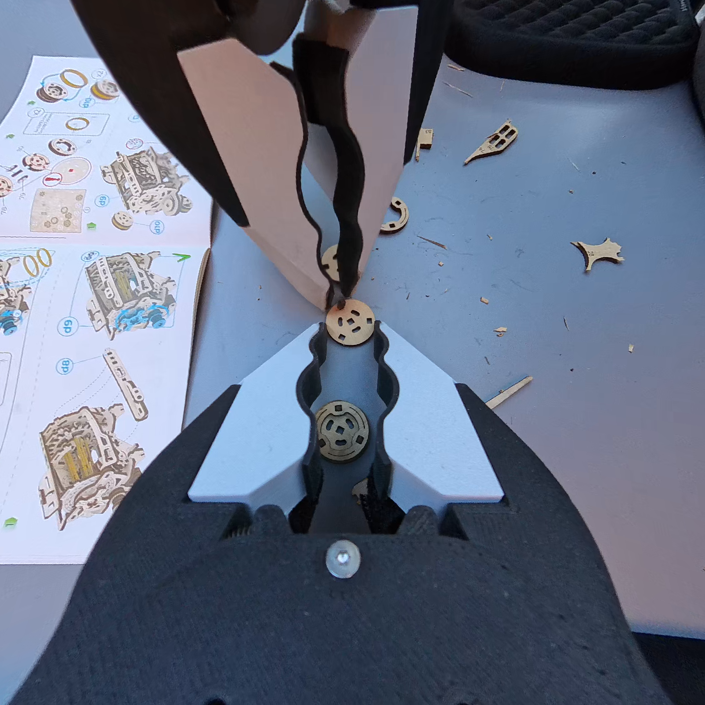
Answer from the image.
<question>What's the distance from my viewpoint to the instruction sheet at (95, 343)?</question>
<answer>roughly 14.7 centimetres</answer>
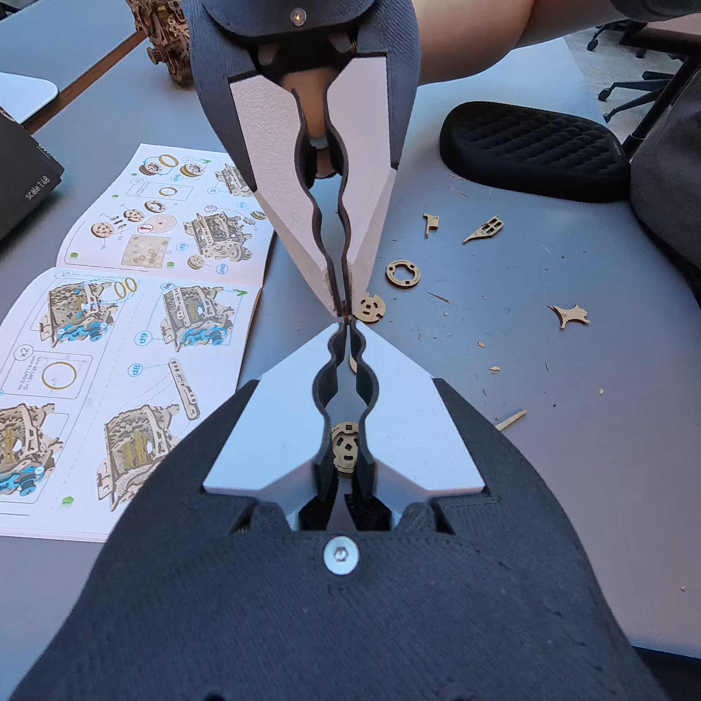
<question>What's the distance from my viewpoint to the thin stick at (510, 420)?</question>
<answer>roughly 17.3 centimetres</answer>
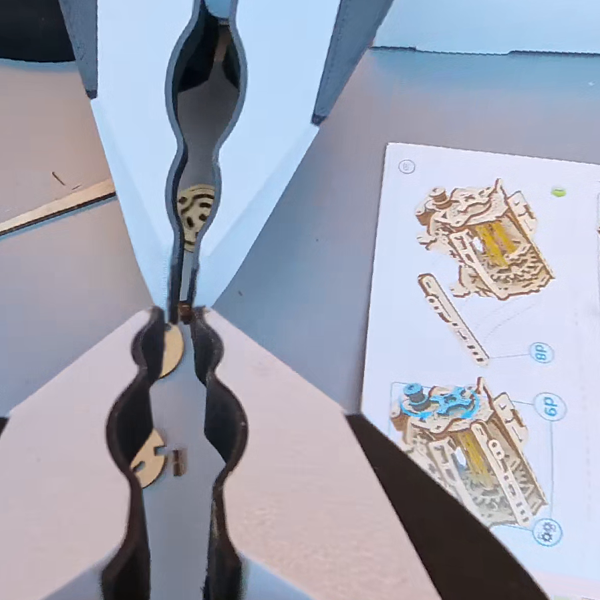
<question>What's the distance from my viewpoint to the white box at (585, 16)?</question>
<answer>roughly 25.0 centimetres</answer>
